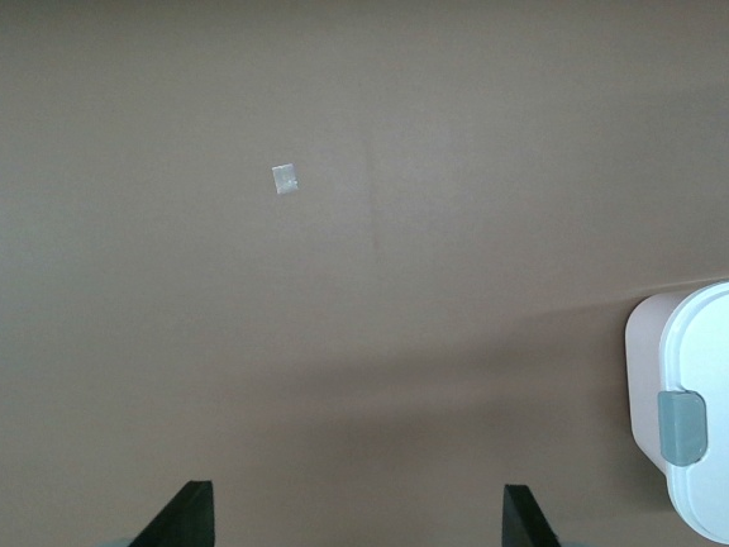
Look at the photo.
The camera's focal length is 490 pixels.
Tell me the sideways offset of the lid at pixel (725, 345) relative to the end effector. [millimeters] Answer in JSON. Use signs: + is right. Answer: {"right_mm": 290}
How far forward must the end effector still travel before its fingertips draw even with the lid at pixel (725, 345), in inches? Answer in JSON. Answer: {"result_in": 9.6}
